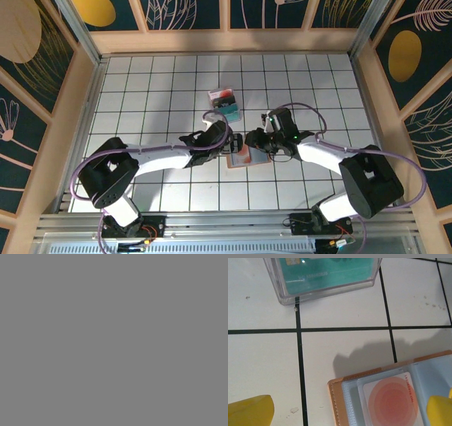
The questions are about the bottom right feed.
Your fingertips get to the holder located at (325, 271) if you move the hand 2 centimetres left, 7 centimetres up and 9 centimetres forward.
